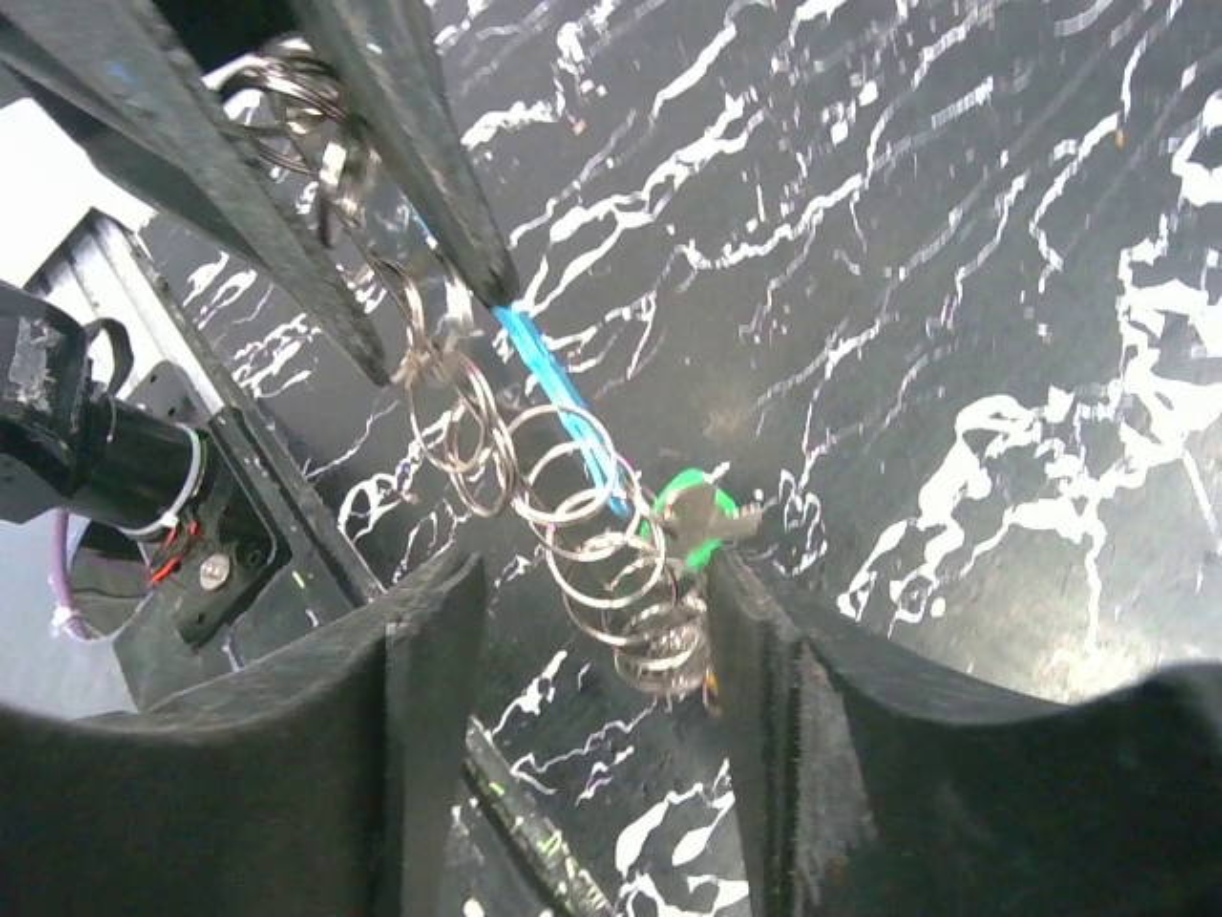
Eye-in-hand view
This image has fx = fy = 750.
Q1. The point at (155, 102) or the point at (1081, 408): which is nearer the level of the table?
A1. point at (1081, 408)

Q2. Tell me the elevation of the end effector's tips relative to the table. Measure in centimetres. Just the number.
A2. 12.9

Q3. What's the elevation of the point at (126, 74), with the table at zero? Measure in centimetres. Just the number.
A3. 22.3

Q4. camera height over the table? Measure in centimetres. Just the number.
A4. 25.7

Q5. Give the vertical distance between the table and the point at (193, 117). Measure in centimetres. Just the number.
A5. 21.6

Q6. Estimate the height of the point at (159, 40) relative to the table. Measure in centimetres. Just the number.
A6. 22.2

